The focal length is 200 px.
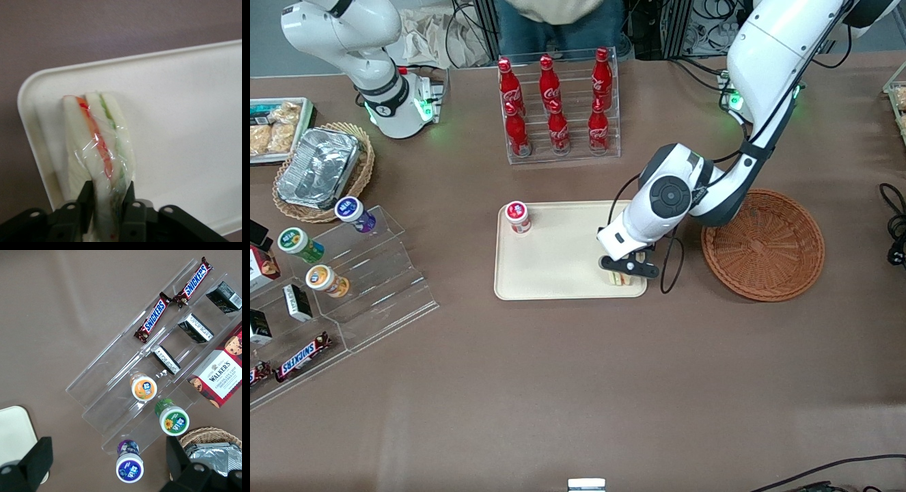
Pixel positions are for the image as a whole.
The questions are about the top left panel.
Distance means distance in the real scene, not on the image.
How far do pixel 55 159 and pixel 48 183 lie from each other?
0.029m

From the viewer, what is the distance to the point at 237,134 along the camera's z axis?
0.823 feet

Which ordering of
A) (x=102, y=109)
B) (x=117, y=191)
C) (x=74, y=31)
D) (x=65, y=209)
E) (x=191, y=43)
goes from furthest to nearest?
(x=191, y=43)
(x=74, y=31)
(x=102, y=109)
(x=117, y=191)
(x=65, y=209)

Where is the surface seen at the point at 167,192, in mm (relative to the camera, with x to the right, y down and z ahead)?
(61, 95, 253)

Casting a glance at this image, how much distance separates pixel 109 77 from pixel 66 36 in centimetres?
5.6

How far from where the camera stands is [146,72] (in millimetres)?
212

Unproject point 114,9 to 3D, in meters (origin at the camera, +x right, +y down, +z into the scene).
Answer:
(-0.006, -0.110, 0.195)

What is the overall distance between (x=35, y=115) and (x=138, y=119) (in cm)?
10.8

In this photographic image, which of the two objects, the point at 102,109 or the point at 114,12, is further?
the point at 114,12

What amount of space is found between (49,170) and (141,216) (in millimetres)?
145

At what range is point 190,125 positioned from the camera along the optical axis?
0.774 feet

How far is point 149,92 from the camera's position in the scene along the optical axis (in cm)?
21.8

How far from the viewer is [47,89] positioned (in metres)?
0.198

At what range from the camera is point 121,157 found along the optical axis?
0.464 ft

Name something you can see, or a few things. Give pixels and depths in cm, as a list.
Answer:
- sandwich (99, 152): 14.1 cm
- tray (199, 101): 23.1 cm

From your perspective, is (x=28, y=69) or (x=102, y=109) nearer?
(x=102, y=109)

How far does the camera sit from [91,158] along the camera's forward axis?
0.458ft

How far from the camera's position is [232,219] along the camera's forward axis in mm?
285
